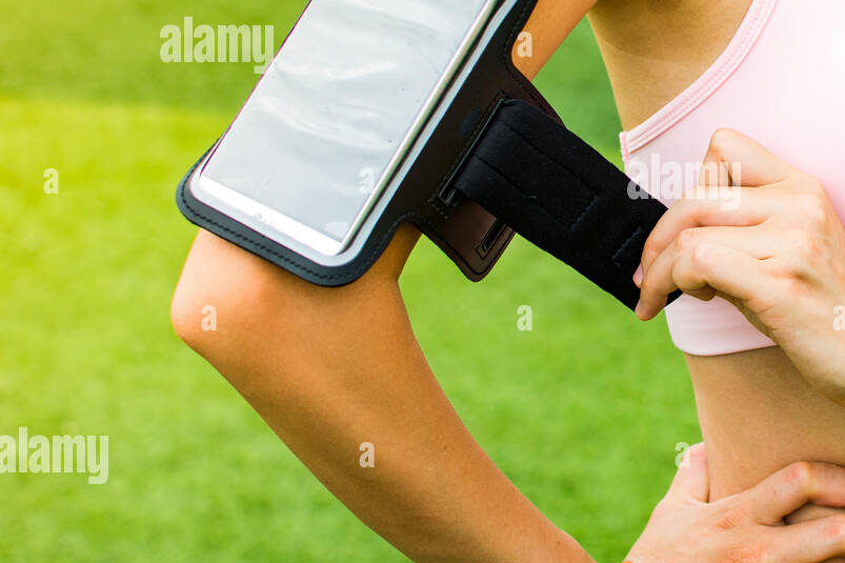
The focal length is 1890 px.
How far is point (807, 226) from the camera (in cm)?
81.5
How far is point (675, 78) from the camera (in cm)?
86.4
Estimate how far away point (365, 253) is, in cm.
77.7
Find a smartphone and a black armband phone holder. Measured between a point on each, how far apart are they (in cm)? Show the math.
Smartphone: at (359, 79), depth ≈ 78.7 cm
Black armband phone holder: at (415, 114), depth ≈ 78.4 cm
Gap in the image plane ≈ 2.8 cm
Depth gap = 78.7 - 78.4 = 0.3 cm
Distance = √(gap in the image plane² + depth gap²) = √(2.8² + 0.3²) = 2.8 cm
